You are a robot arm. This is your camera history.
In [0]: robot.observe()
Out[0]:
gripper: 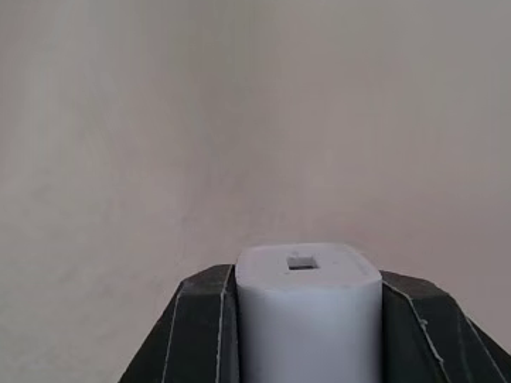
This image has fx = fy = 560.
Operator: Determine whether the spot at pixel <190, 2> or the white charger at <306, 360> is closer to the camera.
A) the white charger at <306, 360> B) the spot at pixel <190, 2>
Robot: A)
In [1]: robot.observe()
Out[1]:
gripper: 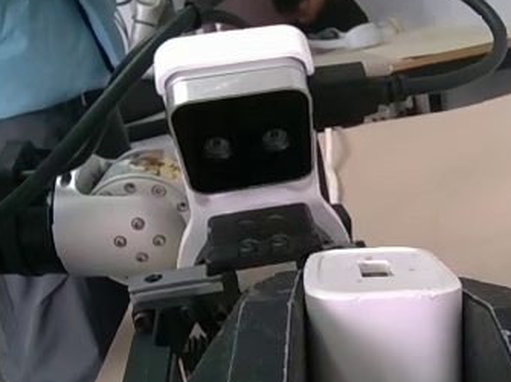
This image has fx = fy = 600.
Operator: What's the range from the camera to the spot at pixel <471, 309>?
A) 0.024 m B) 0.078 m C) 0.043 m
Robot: B)
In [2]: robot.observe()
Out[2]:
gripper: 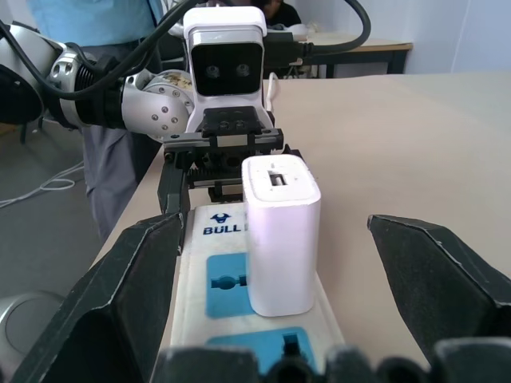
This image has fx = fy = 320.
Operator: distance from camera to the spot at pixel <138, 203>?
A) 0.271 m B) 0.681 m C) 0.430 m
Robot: A)
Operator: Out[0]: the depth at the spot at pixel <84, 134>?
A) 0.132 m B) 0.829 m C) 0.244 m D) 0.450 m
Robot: A)
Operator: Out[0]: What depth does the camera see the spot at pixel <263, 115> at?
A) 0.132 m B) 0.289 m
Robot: A)
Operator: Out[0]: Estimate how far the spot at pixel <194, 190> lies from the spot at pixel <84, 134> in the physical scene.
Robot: 0.029 m
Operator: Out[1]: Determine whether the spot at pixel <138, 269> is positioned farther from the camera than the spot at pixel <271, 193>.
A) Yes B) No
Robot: A)
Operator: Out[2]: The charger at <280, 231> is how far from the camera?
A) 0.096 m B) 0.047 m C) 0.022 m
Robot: A)
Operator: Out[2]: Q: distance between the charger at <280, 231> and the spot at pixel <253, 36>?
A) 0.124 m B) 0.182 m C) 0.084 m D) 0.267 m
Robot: A)
